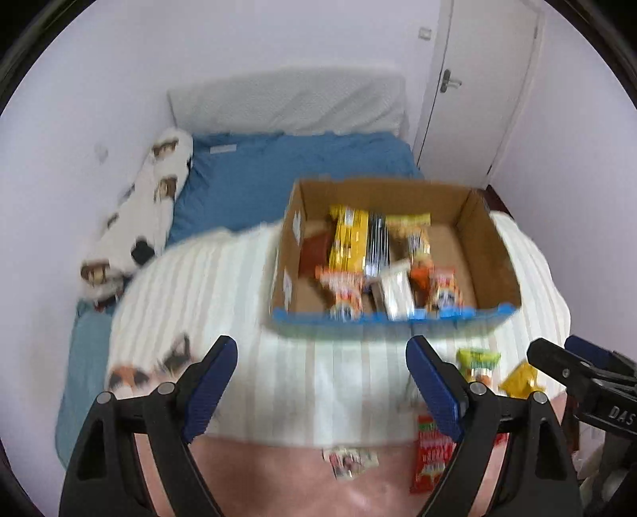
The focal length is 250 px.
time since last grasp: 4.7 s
The bear-print pillow at (147, 214) vs pixel (279, 342): is the first one nearer the camera? True or false?

False

depth from camera for the striped cream blanket at (207, 302)
Use a full sentence.

The striped cream blanket at (207, 302) sits 36.3 cm from the camera.

What's the distance to the cardboard box at (489, 247) from the camera position? Use a full sentence.

From the lens, the cardboard box at (489, 247) is about 32.7 cm away.

Compare the depth of the green candy bag at (475, 364) and the small wrapper at (348, 463); which is closer to the camera? Use a full sentence.

When the green candy bag at (475, 364) and the small wrapper at (348, 463) are compared by distance to the camera, the closer is the small wrapper.

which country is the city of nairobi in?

nairobi is in kenya.

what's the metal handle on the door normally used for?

opening and closing the door

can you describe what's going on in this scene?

an open cardboard box full of colorful packets sits on a bed with striped and blue bedding, and a few more packets lie loose nearby. dark gripper jaws reach in from the bottom and right edges. there's a closed white door and pale walls in the background.

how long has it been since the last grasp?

4.7 seconds

